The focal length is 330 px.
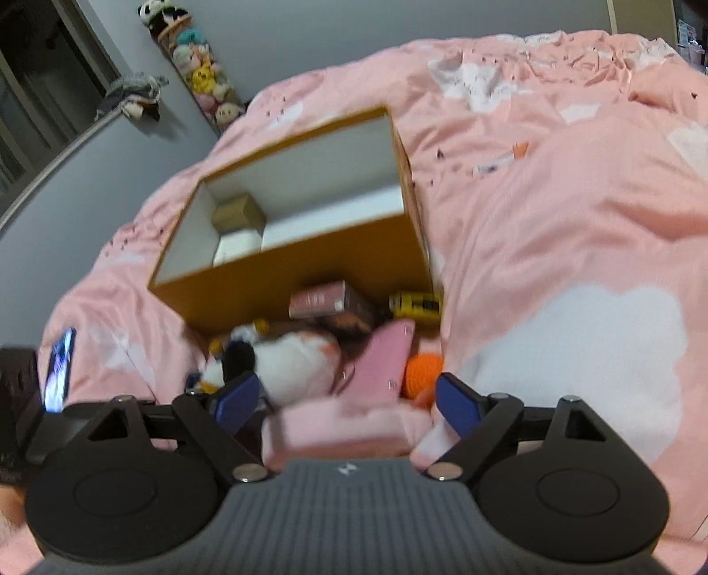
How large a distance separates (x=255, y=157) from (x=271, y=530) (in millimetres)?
447

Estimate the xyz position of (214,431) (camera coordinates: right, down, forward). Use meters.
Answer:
(-0.032, 0.031, 0.071)

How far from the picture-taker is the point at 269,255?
27.8 cm

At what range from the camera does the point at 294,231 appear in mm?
430

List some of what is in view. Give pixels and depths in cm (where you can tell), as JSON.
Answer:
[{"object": "orange ball", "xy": [425, 367]}, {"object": "lit phone", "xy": [60, 372]}, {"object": "small brown carton", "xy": [237, 212], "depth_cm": 41.1}, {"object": "open orange cardboard box", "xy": [309, 283], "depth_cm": 29.7}, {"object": "flat pink case", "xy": [385, 358]}]

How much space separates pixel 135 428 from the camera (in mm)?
64

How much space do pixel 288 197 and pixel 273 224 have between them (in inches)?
1.73

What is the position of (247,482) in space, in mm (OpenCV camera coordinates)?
(-19, 34, 54)

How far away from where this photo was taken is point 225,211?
42.3 centimetres

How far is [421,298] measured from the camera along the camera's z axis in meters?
0.285

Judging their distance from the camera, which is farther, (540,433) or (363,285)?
(363,285)

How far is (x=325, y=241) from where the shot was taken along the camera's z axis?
0.265 metres

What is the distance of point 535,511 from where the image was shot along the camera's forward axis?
42 mm

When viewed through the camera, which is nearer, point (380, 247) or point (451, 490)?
point (451, 490)

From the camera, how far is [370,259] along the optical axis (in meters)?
0.275

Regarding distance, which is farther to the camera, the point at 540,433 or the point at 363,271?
the point at 363,271

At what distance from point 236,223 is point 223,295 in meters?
0.145

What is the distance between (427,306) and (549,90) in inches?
16.75
